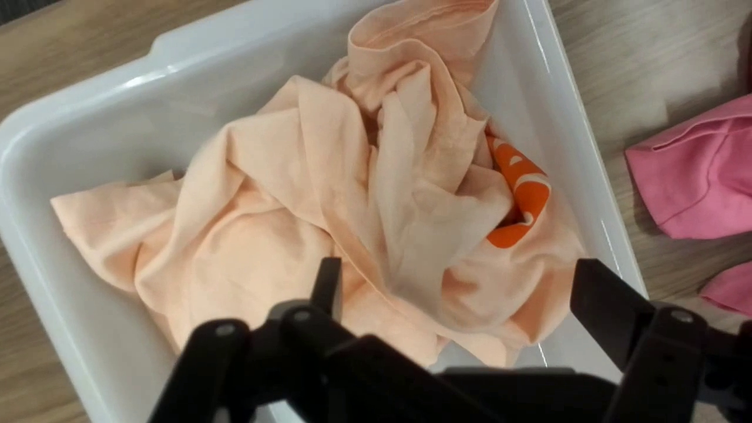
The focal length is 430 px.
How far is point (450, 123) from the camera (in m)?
0.23
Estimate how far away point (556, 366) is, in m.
0.32
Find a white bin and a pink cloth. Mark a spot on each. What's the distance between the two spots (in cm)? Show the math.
White bin: at (118, 128), depth ≈ 21.1 cm
Pink cloth: at (690, 165), depth ≈ 30.6 cm
Offset in the image plane ≈ 34.9 cm
Depth offset = 30.6 - 21.1 = 9.5 cm
Distance = √(offset in the image plane² + depth offset²) = √(34.9² + 9.5²) = 36.2 cm
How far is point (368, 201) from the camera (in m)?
0.22
